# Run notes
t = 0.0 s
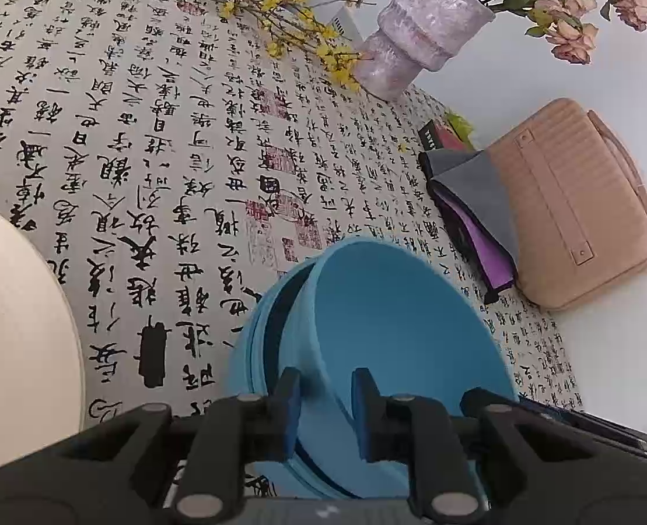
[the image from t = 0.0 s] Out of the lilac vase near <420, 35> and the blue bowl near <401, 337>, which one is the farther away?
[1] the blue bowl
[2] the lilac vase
2
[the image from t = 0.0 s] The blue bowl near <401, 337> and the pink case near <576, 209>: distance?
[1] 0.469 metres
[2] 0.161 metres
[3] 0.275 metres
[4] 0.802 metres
1
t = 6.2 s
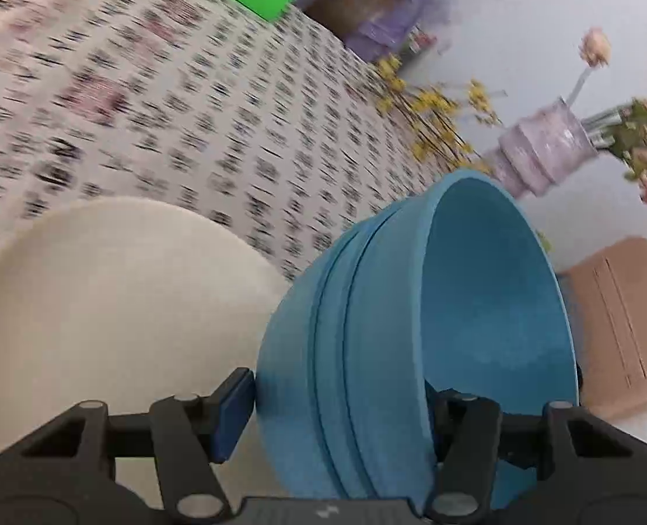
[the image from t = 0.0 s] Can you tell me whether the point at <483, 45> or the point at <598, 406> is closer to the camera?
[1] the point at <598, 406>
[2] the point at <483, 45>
1
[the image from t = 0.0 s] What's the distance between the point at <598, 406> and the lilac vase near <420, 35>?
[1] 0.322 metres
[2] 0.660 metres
2
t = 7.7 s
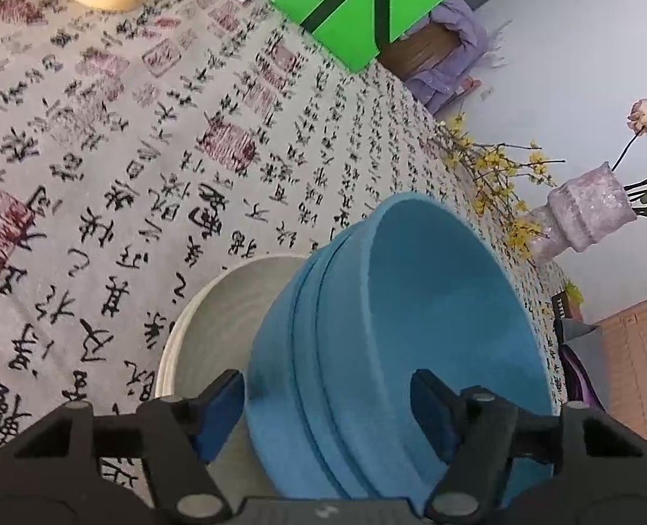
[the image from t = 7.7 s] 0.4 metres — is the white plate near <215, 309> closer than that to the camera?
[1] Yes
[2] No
1
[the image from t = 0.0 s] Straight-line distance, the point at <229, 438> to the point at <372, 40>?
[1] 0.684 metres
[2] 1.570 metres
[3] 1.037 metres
1
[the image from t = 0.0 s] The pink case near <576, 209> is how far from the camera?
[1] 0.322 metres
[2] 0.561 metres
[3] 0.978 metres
2
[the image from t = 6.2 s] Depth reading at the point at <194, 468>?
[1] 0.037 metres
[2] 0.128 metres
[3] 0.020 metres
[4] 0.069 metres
4
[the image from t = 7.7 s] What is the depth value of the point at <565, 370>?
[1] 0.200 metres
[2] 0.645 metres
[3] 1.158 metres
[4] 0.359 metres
2
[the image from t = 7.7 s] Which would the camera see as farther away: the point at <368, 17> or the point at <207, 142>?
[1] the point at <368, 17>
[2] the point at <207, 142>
1
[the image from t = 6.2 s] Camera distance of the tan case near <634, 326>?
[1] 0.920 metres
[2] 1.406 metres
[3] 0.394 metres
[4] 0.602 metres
4
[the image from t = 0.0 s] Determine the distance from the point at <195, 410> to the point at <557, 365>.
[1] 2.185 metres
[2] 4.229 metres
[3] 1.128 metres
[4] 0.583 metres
4
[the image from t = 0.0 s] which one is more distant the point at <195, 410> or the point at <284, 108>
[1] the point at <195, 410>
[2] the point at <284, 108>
2
